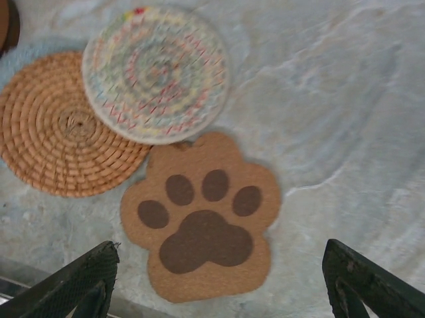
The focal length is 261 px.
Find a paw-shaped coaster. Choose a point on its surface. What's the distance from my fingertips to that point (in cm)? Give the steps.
Where the fingertips would meet: at (220, 254), depth ≈ 9.5 cm
Paw-shaped coaster: at (202, 219), depth ≈ 19.1 cm
Ahead = object depth − fingertip depth = 19.1 − 9.5 = 9.6 cm
Right of the fingertips ≈ -1.1 cm
Down from the fingertips ≈ 1.0 cm
Straight-line distance = √(ahead² + right² + down²) = √(9.6² + (-1.1)² + 1.0²) = 9.7 cm
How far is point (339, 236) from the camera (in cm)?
19.4
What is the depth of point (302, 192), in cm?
19.7
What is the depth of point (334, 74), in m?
0.20
